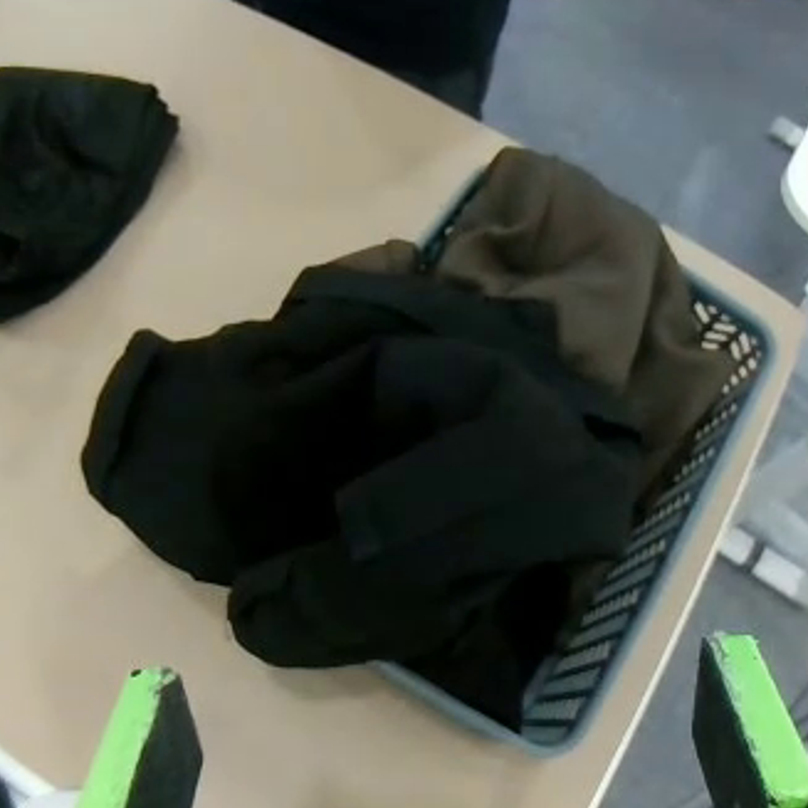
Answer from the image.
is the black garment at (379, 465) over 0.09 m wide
yes
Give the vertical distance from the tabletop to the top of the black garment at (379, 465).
approx. 0.253 m
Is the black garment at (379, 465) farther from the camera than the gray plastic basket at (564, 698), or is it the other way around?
the gray plastic basket
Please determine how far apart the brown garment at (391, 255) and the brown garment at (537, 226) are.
approx. 0.084 m
